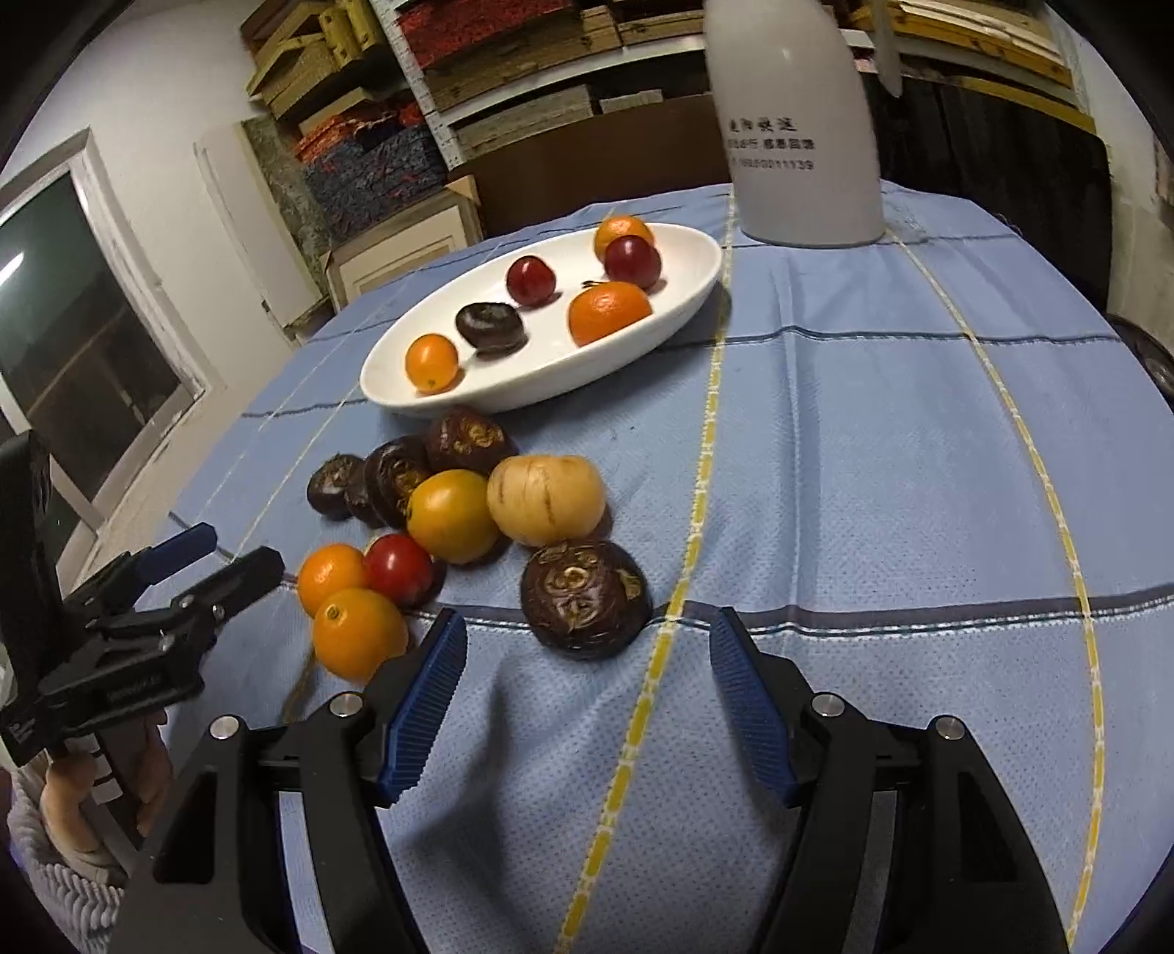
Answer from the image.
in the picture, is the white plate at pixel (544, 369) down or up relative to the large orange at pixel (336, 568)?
up

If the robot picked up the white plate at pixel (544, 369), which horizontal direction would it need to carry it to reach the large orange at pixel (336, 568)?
left

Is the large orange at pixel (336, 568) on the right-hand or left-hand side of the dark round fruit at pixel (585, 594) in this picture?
left

